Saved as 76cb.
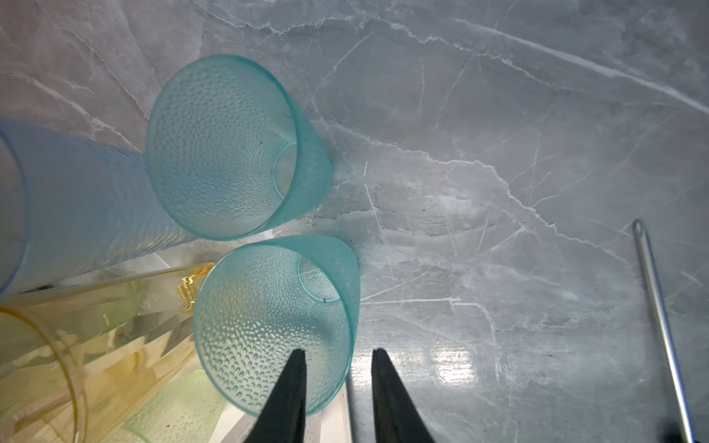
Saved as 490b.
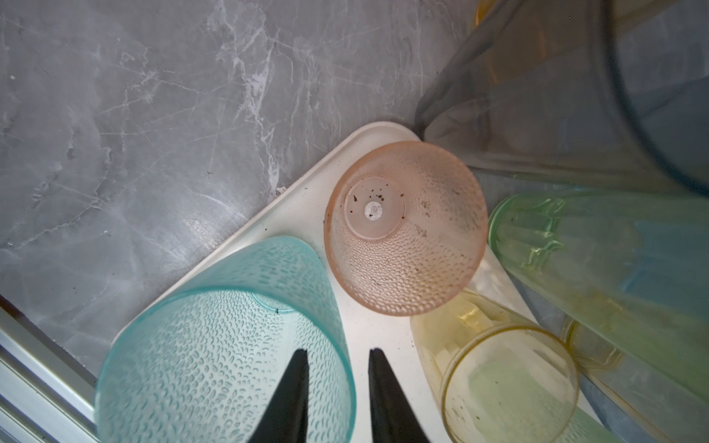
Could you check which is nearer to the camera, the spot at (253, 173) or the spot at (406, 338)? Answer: The spot at (253, 173).
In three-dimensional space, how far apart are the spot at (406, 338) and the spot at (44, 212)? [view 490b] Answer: Approximately 277 millimetres.
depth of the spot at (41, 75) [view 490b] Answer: Approximately 155 millimetres.
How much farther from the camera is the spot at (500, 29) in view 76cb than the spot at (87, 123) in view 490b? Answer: 37 millimetres.
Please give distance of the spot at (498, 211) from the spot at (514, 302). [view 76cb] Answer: Approximately 69 millimetres.
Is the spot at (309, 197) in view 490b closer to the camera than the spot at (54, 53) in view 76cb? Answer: Yes.
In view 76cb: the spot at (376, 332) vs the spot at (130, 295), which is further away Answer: The spot at (376, 332).
